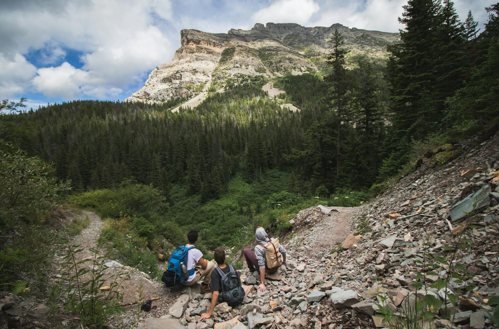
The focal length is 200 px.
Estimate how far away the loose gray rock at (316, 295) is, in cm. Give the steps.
Edges: (306, 296), (325, 294)
True size: about 35.8 cm
Apparent size = sqrt((325 - 306)^2 + (296 - 294)^2) = 19 px
Depth = focal length * true size / apparent size = 200 * 35.8 / 19 = 376.8 cm
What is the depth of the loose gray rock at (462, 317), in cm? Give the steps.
Edges: (454, 316), (472, 312)
True size: about 20.0 cm
Apparent size = sqrt((472 - 454)^2 + (316 - 312)^2) = 18 px
Depth = focal length * true size / apparent size = 200 * 20.0 / 18 = 222.2 cm
